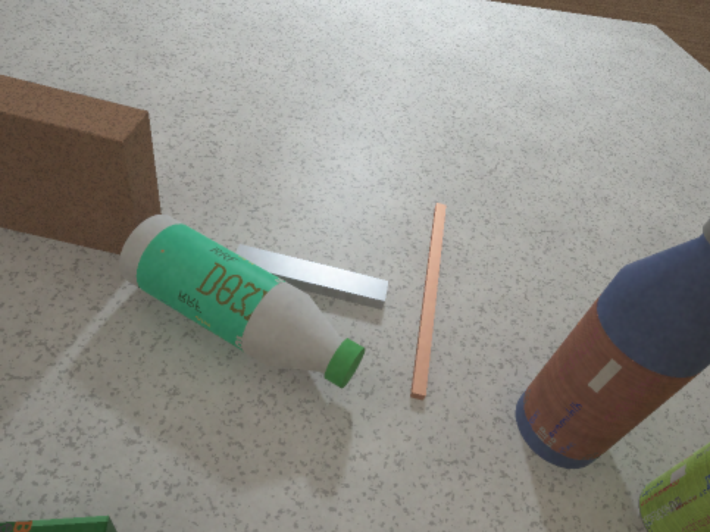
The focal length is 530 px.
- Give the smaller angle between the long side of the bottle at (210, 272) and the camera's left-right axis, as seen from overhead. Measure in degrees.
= 30
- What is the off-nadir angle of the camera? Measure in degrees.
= 45
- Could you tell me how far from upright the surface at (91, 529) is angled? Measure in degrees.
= 90
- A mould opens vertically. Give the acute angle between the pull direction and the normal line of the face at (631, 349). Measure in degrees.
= 90
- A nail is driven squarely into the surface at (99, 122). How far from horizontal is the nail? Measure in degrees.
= 90
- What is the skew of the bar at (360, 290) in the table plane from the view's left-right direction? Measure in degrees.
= 10
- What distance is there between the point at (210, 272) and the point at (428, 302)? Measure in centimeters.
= 17
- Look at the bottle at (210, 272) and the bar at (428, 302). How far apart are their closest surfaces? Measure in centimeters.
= 4
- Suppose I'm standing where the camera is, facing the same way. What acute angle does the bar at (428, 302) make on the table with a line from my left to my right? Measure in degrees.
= 79
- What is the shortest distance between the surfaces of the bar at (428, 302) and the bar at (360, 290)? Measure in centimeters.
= 3
